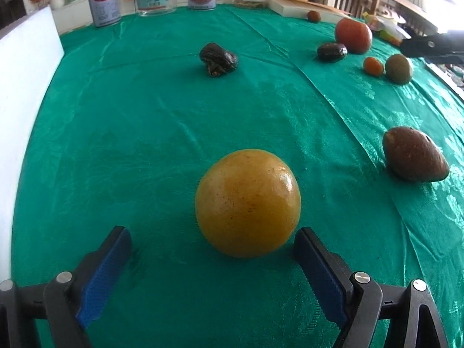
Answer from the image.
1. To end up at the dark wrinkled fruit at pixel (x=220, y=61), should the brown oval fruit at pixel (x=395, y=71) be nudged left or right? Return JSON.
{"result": "left"}
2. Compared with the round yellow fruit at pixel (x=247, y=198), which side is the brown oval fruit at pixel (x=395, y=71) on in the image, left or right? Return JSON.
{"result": "right"}
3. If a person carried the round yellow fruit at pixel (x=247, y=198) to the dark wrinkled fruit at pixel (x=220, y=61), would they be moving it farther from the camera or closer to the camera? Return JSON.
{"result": "farther"}
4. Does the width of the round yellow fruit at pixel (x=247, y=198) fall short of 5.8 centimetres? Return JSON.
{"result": true}
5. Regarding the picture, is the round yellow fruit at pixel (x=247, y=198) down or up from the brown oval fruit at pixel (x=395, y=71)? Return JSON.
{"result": "down"}
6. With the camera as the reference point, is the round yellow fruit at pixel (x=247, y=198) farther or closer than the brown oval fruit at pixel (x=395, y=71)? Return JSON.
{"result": "closer"}
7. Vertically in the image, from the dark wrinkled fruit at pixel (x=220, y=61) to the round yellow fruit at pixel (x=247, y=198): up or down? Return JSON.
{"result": "down"}
